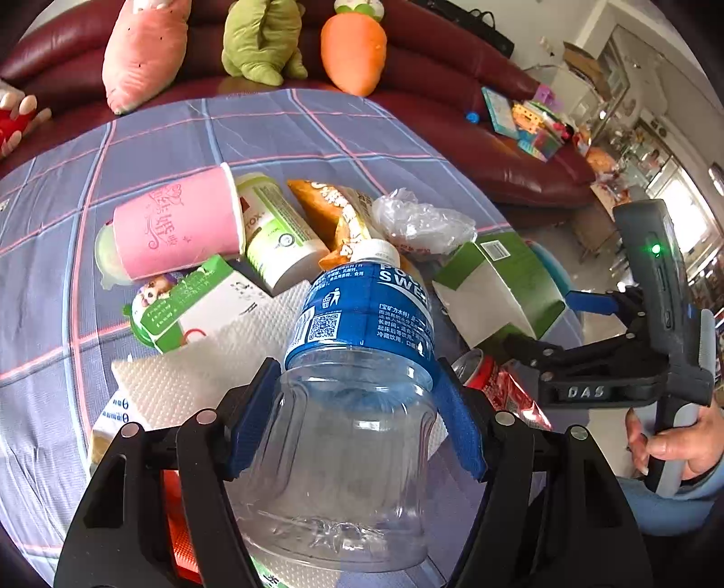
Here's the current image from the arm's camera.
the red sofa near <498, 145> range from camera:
87.9 cm
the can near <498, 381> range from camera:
16.3 cm
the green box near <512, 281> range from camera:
19.3 cm
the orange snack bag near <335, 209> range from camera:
19.4 cm
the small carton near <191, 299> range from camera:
14.8 cm
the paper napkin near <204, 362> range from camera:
12.7 cm
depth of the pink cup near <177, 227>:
14.7 cm
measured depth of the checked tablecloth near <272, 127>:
34.0 cm
